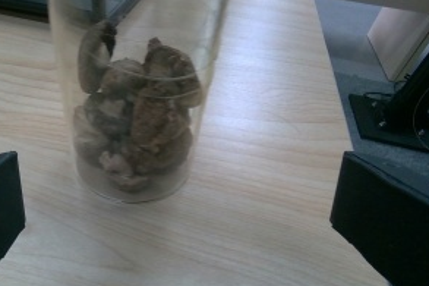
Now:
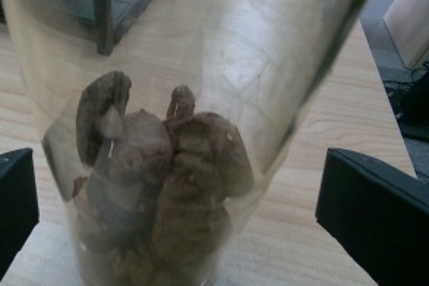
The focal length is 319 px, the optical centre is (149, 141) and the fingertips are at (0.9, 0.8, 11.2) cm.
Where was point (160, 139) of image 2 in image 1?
[136, 67]
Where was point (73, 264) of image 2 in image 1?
[74, 176]
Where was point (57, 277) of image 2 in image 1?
[61, 183]
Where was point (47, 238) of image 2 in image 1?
[53, 159]
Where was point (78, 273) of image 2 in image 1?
[78, 181]
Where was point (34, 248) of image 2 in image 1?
[41, 165]
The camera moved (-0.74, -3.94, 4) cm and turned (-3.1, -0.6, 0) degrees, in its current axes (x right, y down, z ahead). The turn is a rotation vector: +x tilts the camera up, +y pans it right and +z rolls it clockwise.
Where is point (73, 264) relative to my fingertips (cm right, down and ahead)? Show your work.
In image 1: (74, 176)
Lens distortion: small
With the camera's turn undone = (74, 176) rotated by (3.1, 0.6, 0) degrees = (78, 159)
Disparity in y = 159 − 264 = -105 px
Pixels from centre = 159 − 141 = 18 px
Depth = (focal length × move down − pixels from centre × move ahead) ÷ disparity = (319 × (-3.94) − 18 × 4) ÷ (-105) = (-1256.86 − 72) ÷ (-105) = -1328.86 ÷ (-105) = 12.7 cm
Right of the camera = (x − centre x) × depth ÷ focal length = (73 − 149) × 12.7 ÷ 319 = -3.0 cm
Down from the camera = (y − centre y) × depth ÷ focal length = (264 − 141) × 12.7 ÷ 319 = 4.9 cm
From the fingertips = (right, down, depth) − fingertips = (-3.0, 4.9, 12.7) − (0.9, 0.8, 11.2) = (-3.9, 4.1, 1.5) cm
Is that point where the fingertips would close? no
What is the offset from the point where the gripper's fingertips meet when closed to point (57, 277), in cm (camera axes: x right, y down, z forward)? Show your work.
In image 1: (61, 183)
Lens distortion: small
With the camera's turn undone = (61, 183) rotated by (3.1, 0.6, 0) degrees = (65, 165)
Disparity in y = 165 − 277 = -112 px
Pixels from centre = 165 − 141 = 24 px
Depth = (focal length × move down − pixels from centre × move ahead) ÷ disparity = (319 × (-3.94) − 24 × 4) ÷ (-112) = (-1256.86 − 96) ÷ (-112) = -1352.86 ÷ (-112) = 12.1 cm
Right of the camera = (x − centre x) × depth ÷ focal length = (57 − 149) × 12.1 ÷ 319 = -3.5 cm
Down from the camera = (y − centre y) × depth ÷ focal length = (277 − 141) × 12.1 ÷ 319 = 5.2 cm
From the fingertips = (right, down, depth) − fingertips = (-3.5, 5.2, 12.1) − (0.9, 0.8, 11.2) = (-4.4, 4.4, 0.9) cm
Is that point where the fingertips would close? no
